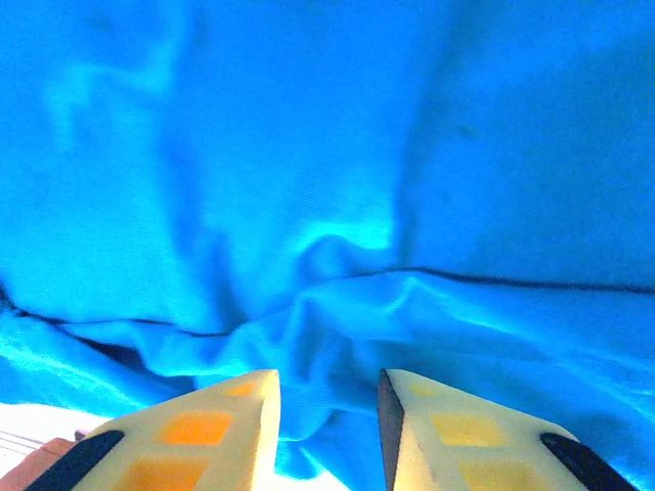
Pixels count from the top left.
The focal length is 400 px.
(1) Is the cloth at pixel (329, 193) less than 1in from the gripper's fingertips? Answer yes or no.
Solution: No.
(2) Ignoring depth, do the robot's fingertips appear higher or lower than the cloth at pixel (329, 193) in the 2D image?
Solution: Lower.
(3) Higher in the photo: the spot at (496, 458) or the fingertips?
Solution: The fingertips.
